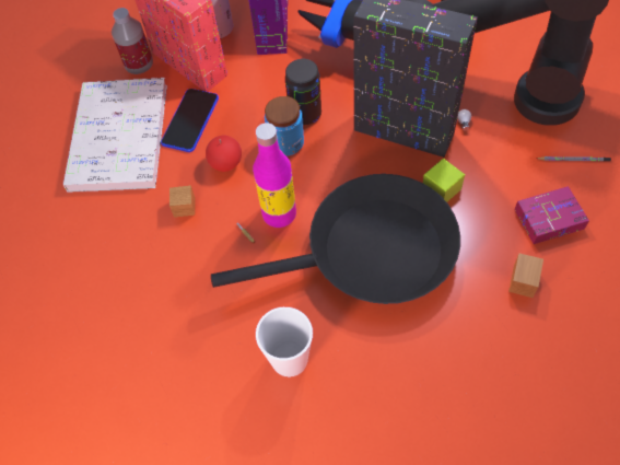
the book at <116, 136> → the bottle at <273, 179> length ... 39 cm
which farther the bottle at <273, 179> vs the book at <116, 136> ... the book
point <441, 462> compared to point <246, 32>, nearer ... point <441, 462>
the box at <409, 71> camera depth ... 114 cm
